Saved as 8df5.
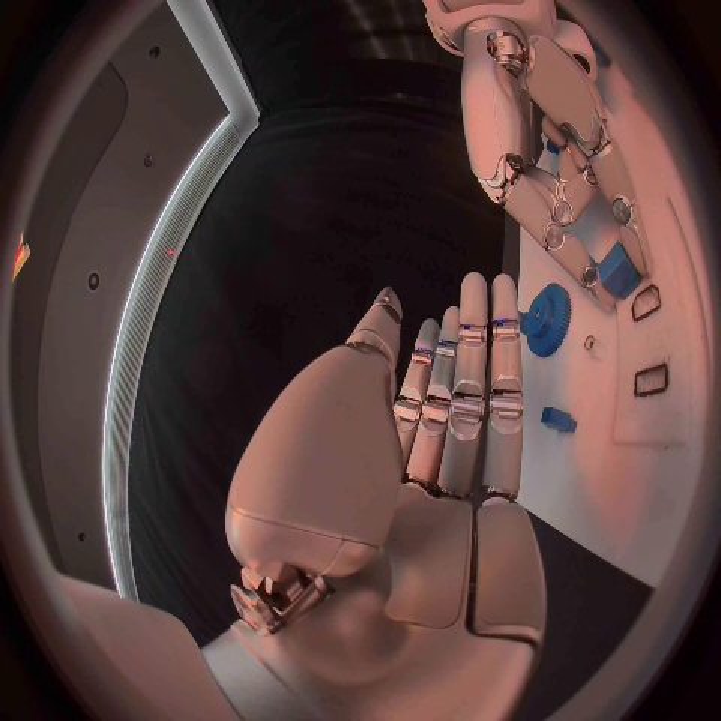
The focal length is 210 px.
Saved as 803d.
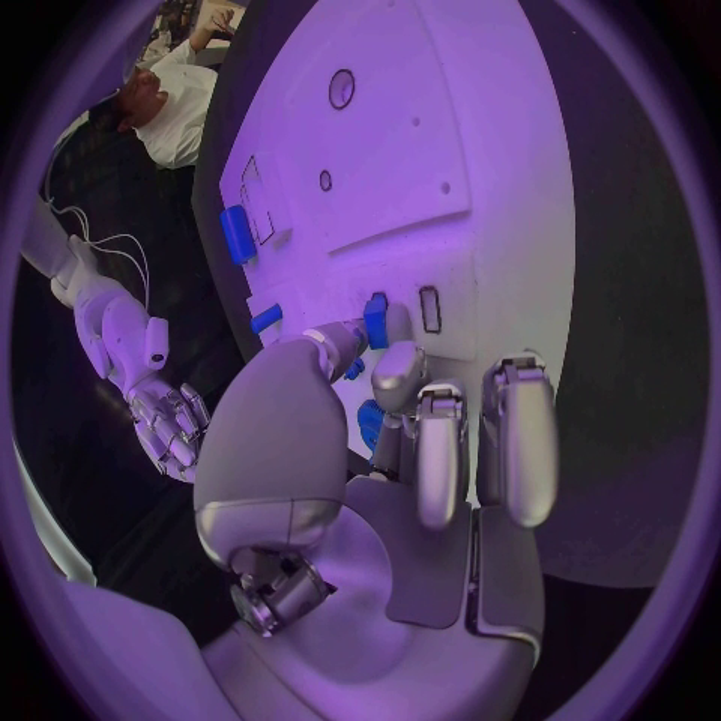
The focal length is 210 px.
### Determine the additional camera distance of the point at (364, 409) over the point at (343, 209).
approximately 3.3 inches

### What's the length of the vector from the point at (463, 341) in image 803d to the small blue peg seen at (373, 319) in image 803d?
approximately 2.2 inches

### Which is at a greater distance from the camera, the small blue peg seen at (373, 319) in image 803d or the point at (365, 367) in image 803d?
the point at (365, 367) in image 803d

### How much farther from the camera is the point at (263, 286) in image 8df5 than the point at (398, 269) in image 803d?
23.3 inches

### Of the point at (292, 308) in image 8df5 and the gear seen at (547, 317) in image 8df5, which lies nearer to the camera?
the gear seen at (547, 317) in image 8df5

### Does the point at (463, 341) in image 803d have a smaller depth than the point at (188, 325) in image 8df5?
yes

